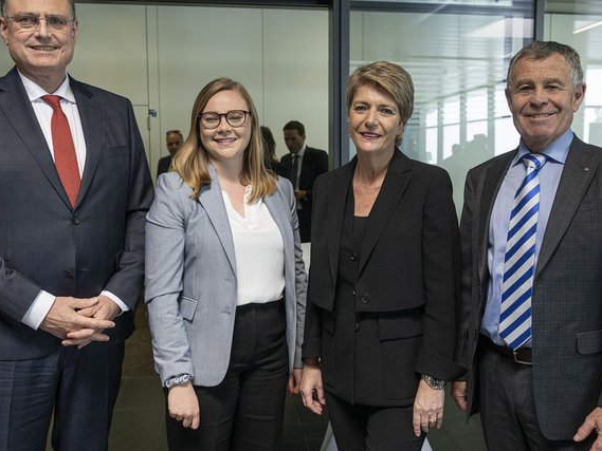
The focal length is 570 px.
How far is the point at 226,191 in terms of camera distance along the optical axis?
1.93 meters

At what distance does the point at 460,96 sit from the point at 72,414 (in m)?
2.97

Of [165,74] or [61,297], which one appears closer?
[61,297]

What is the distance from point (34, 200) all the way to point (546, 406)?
63.7 inches

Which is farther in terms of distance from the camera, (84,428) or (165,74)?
(165,74)

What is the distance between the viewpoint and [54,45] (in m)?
1.75

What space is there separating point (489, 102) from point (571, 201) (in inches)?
91.5

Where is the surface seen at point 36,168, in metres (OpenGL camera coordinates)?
(-0.80, 0.17, -1.72)

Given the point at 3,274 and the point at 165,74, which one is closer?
the point at 3,274

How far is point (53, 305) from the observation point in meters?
1.71

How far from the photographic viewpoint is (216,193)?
186cm

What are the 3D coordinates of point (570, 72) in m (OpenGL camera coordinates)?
(0.80, 0.45, -1.70)

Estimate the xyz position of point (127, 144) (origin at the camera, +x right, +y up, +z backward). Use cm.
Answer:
(-59, 28, -194)

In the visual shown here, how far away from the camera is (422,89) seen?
12.1ft

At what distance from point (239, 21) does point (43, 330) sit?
7098 mm

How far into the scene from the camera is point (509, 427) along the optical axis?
5.73 ft

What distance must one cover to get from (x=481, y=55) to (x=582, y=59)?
46.8 inches

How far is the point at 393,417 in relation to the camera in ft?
5.69

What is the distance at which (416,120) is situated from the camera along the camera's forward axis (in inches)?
145

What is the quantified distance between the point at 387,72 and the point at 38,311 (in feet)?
4.12

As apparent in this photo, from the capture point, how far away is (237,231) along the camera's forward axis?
1.86 m
